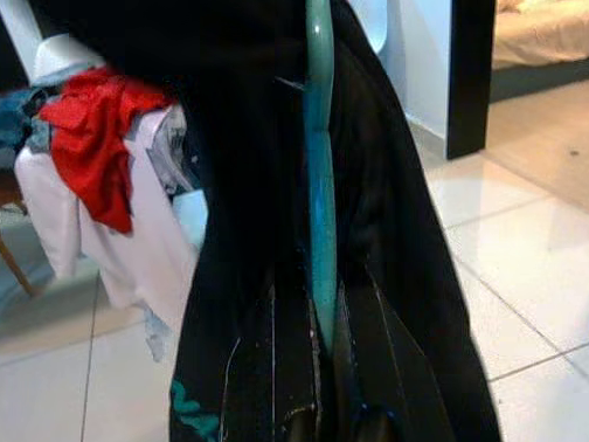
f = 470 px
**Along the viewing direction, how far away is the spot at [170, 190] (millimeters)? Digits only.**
753

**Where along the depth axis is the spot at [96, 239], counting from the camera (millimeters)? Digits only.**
744

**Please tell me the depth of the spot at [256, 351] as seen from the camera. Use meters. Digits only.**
0.072

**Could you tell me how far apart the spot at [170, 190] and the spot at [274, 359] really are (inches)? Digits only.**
28.1

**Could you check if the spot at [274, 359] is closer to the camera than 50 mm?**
no

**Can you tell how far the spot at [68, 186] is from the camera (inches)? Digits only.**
27.4

